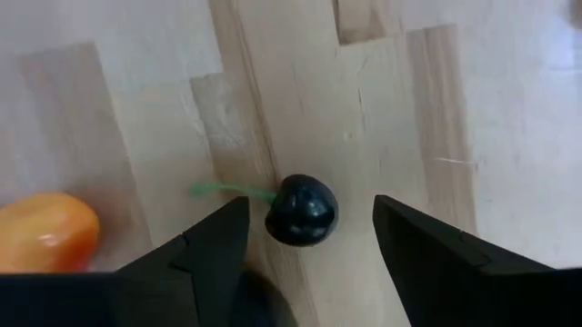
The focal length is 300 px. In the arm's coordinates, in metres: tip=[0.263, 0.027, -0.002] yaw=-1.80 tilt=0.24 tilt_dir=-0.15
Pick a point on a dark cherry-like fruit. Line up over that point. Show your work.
Dark cherry-like fruit: pixel (302, 211)
Spot straight below the gripper: (317, 212)
Gap right in the picture ≈ -0.006 m
Gap up in the picture ≈ 0.003 m
Picture right, in the arm's axes = (cos(yaw), sin(yaw)) = (cos(-1.80), sin(-1.80)) = (-0.227, -0.974)
Picture up, in the arm's axes = (-sin(yaw), cos(yaw)) = (0.974, -0.227)
Move = gap right · picture right + gap up · picture up = -0.006 · (-0.227, -0.974) + 0.003 · (0.974, -0.227) = (0.004, 0.005) m
New position = tip + move = (0.263, 0.027) + (0.004, 0.005) = (0.267, 0.032) m
Distance to move = √(0.004² + 0.005²) = 0.006 m
Already lined up (within 0.02 m)? 0.006 < 0.02, so yes
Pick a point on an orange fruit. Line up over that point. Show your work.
Orange fruit: pixel (45, 231)
Spot straight below the gripper: (317, 212)
Gap right in the picture ≈ -0.088 m
Gap up in the picture ≈ -0.002 m
Picture right, in the arm's axes = (cos(yaw), sin(yaw)) = (cos(-1.80), sin(-1.80)) = (-0.227, -0.974)
Picture up, in the arm's axes = (-sin(yaw), cos(yaw)) = (0.974, -0.227)
Move = gap right · picture right + gap up · picture up = -0.088 · (-0.227, -0.974) + (-0.002) · (0.974, -0.227) = (0.018, 0.086) m
New position = tip + move = (0.263, 0.027) + (0.018, 0.086) = (0.281, 0.113) m
Distance to move = √(0.018² + 0.086²) = 0.088 m
Already lined up (within 0.02 m)? 0.088 ≥ 0.02, so no
